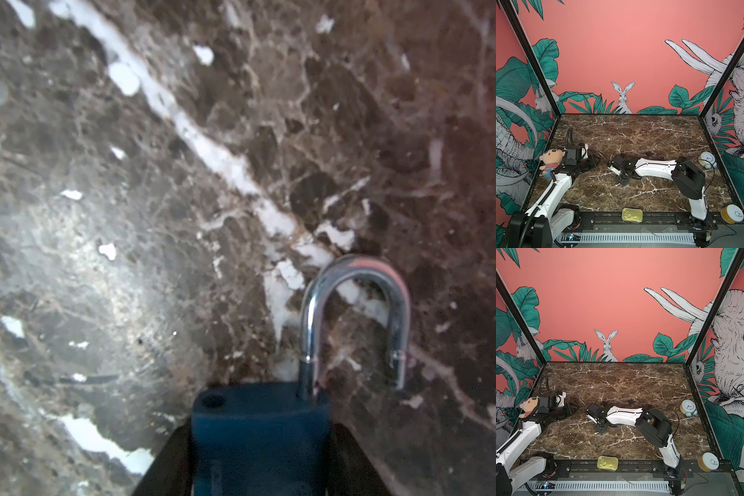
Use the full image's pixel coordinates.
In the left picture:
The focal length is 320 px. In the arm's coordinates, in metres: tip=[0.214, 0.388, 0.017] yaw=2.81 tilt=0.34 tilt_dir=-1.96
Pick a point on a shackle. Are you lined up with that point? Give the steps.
Shackle: at (398, 308)
Where the gripper would land: (253, 442)
Gap right in the image: about 0.041 m
Gap up in the image: about 0.038 m
Image right, in the arm's axes = (cos(yaw), sin(yaw)) = (cos(2.81), sin(2.81)) = (-0.946, 0.326)
Image up, in the arm's axes = (-sin(yaw), cos(yaw)) = (-0.326, -0.946)
Move = gap right * image right + gap up * image up = 0.041 * (-0.946, 0.326) + 0.038 * (-0.326, -0.946) = (-0.051, -0.023) m
Goal = tip + move = (0.214, 0.388) + (-0.051, -0.023) = (0.163, 0.365) m
Distance to move = sqrt((-0.051)^2 + (-0.023)^2) = 0.056 m
Lined up (within 0.02 m)? 0.056 >= 0.02, so no
